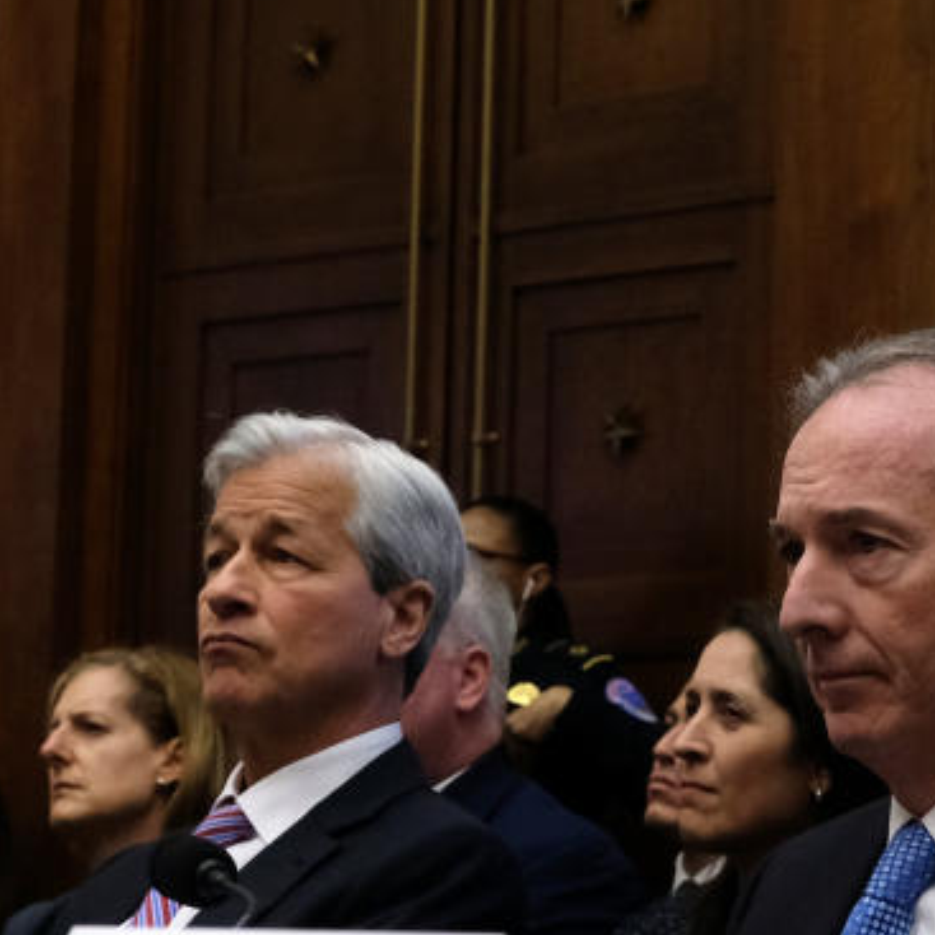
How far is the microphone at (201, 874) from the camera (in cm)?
237.3
